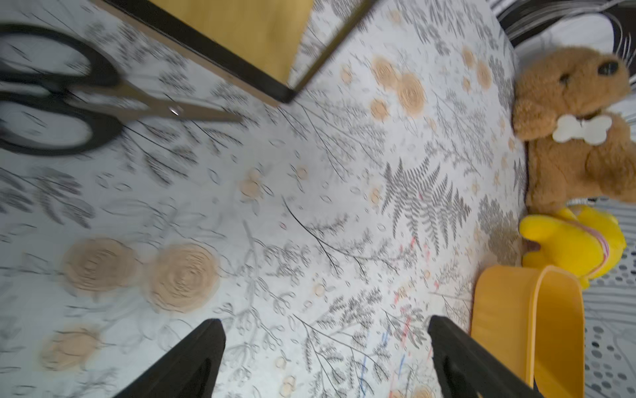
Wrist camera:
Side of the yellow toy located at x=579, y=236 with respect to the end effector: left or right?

right

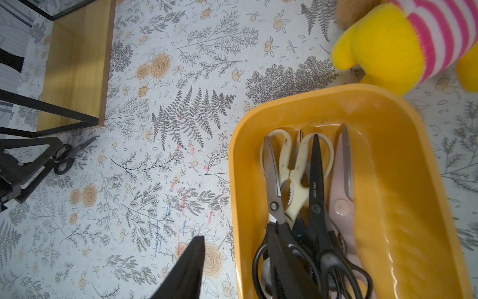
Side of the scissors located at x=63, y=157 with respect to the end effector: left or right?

left

